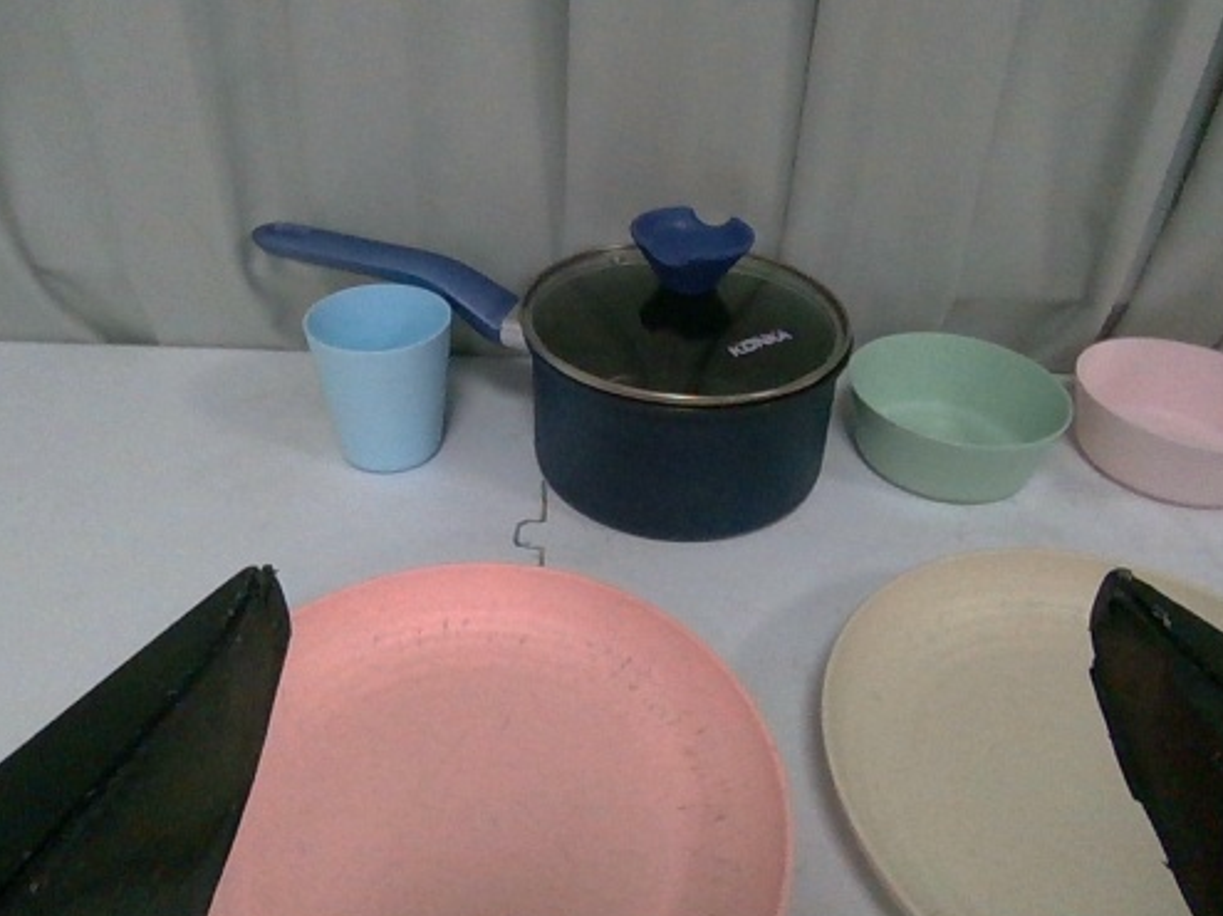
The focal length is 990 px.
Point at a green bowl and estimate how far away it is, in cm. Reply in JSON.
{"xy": [956, 417], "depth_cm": 60.3}
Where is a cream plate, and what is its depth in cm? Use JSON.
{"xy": [993, 818], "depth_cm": 36.4}
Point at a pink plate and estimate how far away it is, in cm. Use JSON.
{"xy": [511, 761], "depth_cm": 38.6}
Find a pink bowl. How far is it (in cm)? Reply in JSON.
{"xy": [1149, 439], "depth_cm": 52.8}
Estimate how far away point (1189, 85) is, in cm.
51.9
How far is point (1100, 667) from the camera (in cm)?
9.8
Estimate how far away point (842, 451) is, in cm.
57.5
